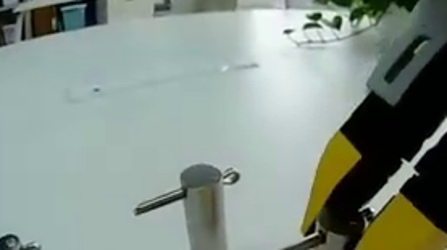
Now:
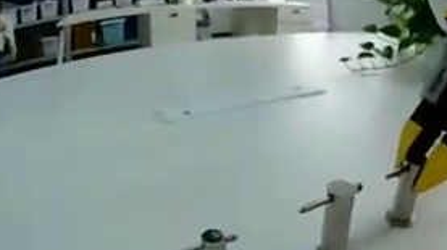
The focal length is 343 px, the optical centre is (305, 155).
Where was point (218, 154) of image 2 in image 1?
[113, 135]
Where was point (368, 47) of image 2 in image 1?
[316, 18]
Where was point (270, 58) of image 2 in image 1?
[204, 32]
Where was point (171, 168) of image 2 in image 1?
[59, 153]
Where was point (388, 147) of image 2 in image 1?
[321, 124]
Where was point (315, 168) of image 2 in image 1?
[221, 150]
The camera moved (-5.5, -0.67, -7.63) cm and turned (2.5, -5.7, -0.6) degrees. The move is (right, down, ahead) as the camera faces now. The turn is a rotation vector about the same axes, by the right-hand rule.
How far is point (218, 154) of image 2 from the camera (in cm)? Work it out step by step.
Same point in image 1: (113, 135)
Lens distortion: too large to triangulate
Depth by eye ≈ 38.9 cm
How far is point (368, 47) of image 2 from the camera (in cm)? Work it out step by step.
Same point in image 1: (316, 18)
Lens distortion: too large to triangulate
Depth by eye ≈ 77.5 cm
